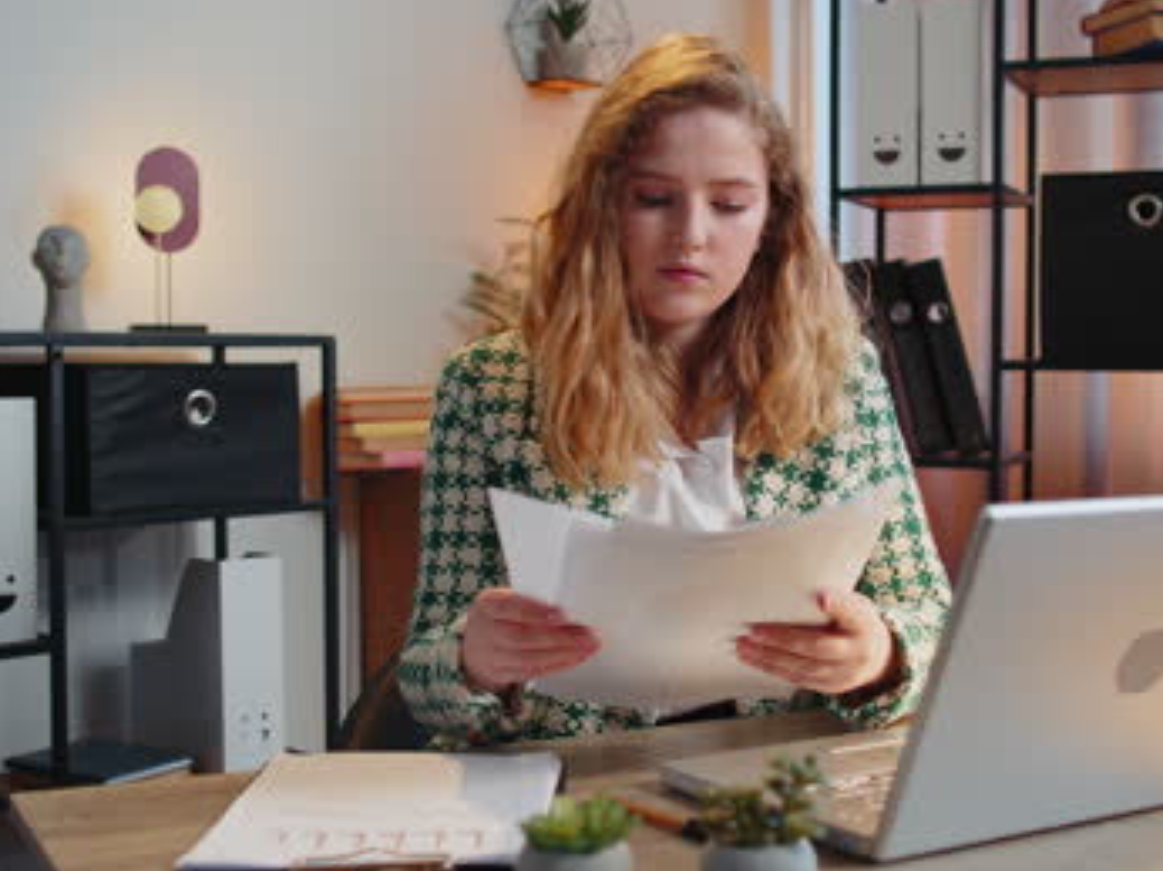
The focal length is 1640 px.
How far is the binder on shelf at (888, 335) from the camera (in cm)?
310.2
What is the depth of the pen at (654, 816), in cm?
106.5
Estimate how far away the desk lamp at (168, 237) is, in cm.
274.8
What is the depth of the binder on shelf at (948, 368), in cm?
310.9
